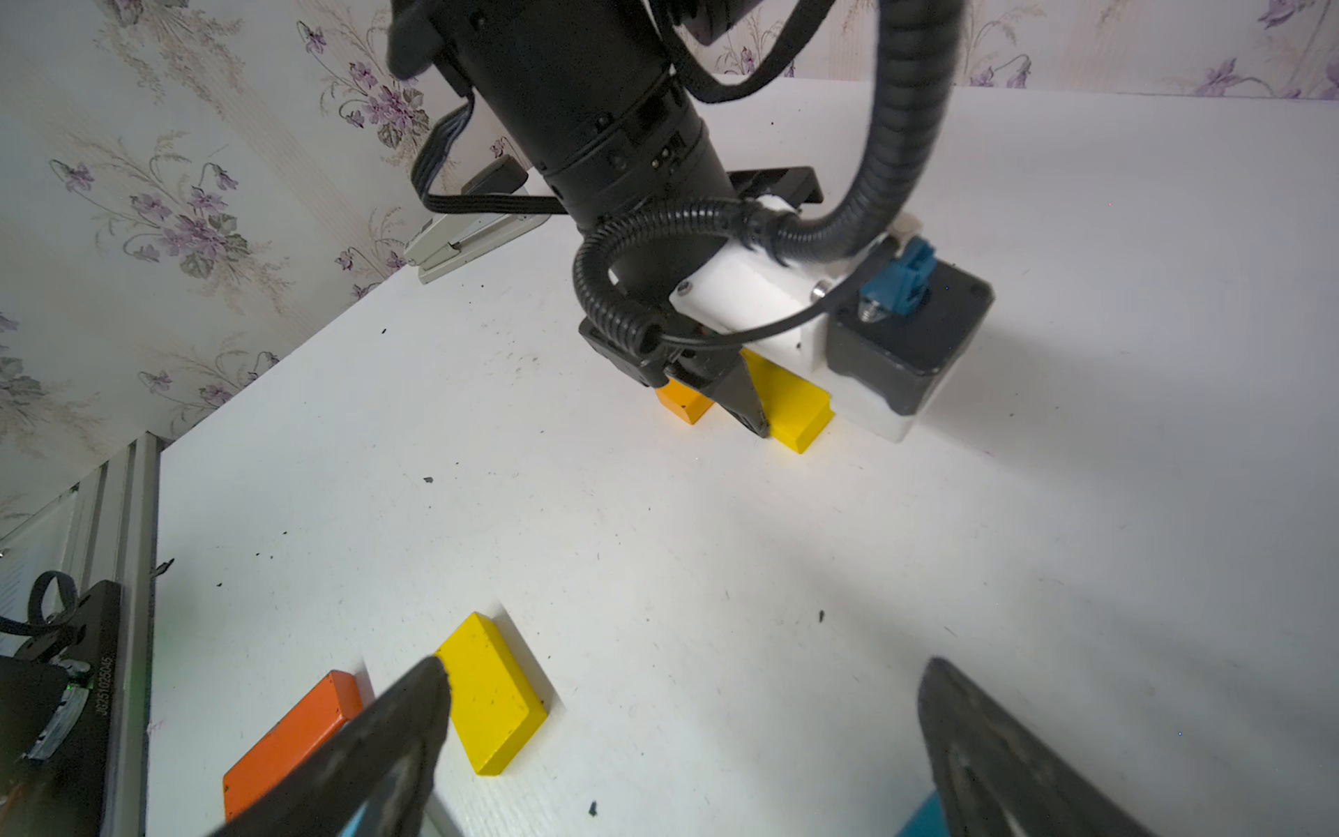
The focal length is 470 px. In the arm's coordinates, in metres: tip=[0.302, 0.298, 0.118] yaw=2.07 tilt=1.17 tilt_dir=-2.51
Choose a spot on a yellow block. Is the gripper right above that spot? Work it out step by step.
Yellow block: at (499, 713)
Where the gripper would land: (763, 752)
Offset right in the image: about -0.110 m
Offset up in the image: about 0.014 m
Image right, in the arm's axes = (cos(yaw), sin(yaw)) = (cos(2.07), sin(2.07)) = (-0.479, 0.878)
Image up, in the arm's axes = (-sin(yaw), cos(yaw)) = (-0.878, -0.479)
Move = offset right * image right + offset up * image up = -0.110 * (-0.479, 0.878) + 0.014 * (-0.878, -0.479) = (0.040, -0.103) m
Target = tip + move = (0.302, 0.298) + (0.040, -0.103) = (0.342, 0.195) m
Distance to move = sqrt(0.040^2 + (-0.103)^2) = 0.110 m
Lined up (within 0.02 m)? 0.110 >= 0.02, so no
